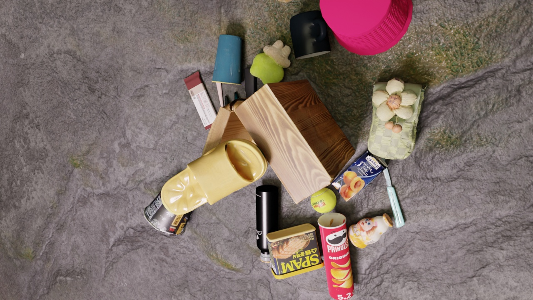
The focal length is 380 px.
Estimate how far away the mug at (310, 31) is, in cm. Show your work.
Edges: (305, 11), (313, 56)
Actual size ≈ 10.6 cm
Size in the image = √((313 - 305)² + (56 - 11)²) = 46 px
Depth = focal length · actual size / size in the image = 380 · 10.6 / 46 = 87.6 cm
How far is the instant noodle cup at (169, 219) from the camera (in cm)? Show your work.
Edges: (146, 207), (185, 230)
Actual size ≈ 13.4 cm
Size in the image = √((185 - 146)² + (230 - 207)²) = 45 px
Depth = focal length · actual size / size in the image = 380 · 13.4 / 45 = 113.2 cm
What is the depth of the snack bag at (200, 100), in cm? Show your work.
Edges: (189, 75), (210, 127)
Actual size ≈ 15.9 cm
Size in the image = √((210 - 189)² + (127 - 75)²) = 56 px
Depth = focal length · actual size / size in the image = 380 · 15.9 / 56 = 107.9 cm
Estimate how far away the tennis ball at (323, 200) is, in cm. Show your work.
Edges: (310, 200), (336, 200)
Actual size ≈ 6.7 cm
Size in the image = 336 - 310 = 26 px
Depth = focal length · actual size / size in the image = 380 · 6.7 / 26 = 97.9 cm
